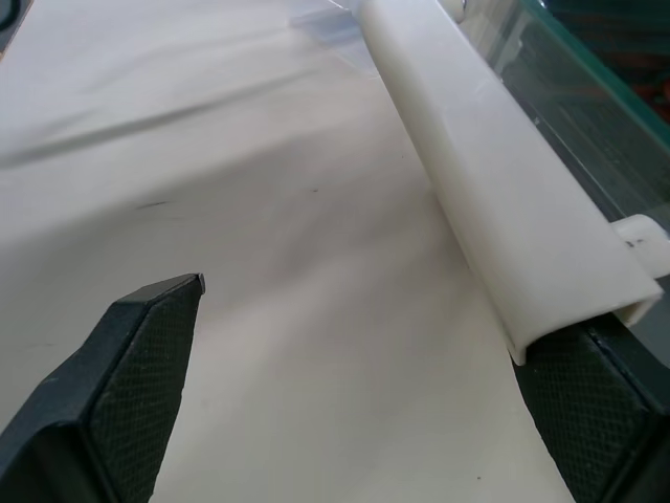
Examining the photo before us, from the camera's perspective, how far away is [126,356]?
0.064 m

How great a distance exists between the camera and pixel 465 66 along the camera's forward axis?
101 millimetres

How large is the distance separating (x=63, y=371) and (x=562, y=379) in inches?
3.16

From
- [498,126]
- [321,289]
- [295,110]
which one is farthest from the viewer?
[295,110]

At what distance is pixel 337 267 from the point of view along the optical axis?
0.179 metres

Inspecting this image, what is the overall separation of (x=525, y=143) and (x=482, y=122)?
0.011 meters

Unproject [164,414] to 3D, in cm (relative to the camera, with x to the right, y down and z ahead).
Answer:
(-3.1, 3.1, 7.7)

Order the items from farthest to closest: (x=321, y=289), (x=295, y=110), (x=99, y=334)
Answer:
(x=295, y=110) → (x=321, y=289) → (x=99, y=334)

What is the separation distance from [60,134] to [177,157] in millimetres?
67

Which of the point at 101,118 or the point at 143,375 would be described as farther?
the point at 101,118

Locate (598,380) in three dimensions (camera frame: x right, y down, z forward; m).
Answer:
(0.041, 0.020, 0.063)

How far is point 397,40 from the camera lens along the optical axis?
11.1 cm

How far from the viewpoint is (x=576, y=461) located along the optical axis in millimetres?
67

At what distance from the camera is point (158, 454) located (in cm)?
7.4

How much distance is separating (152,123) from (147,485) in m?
0.208

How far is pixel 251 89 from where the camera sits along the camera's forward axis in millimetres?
254

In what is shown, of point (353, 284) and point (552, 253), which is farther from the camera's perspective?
point (353, 284)

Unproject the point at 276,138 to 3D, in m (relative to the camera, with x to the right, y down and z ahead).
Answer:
(-0.029, -0.062, 0.229)

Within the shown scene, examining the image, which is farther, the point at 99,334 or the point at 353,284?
the point at 353,284

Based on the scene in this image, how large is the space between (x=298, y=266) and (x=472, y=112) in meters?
0.103

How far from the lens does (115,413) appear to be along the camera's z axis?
6.1cm

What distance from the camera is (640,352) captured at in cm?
6.2

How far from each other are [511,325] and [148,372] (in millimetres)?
65
